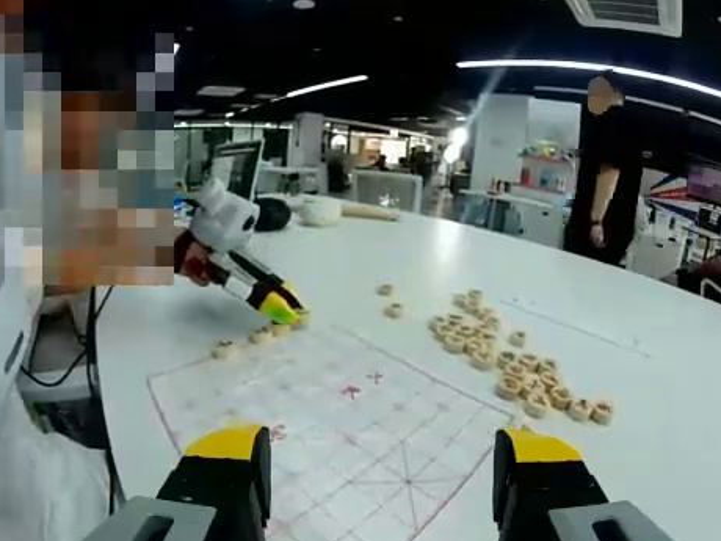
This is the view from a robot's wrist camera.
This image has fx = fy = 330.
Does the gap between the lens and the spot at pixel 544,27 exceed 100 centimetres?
Yes
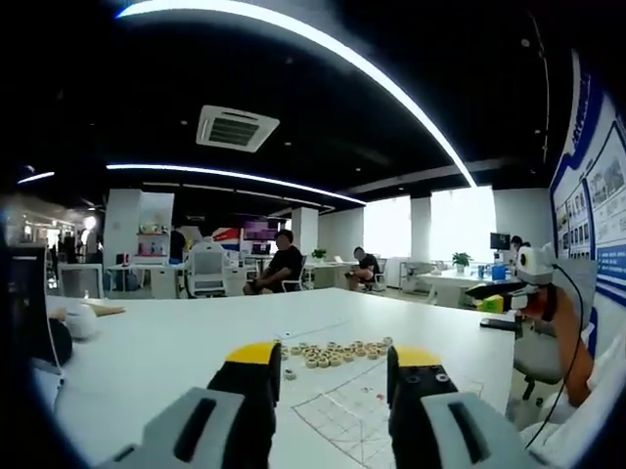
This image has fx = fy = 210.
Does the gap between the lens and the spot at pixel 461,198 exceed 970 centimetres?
No
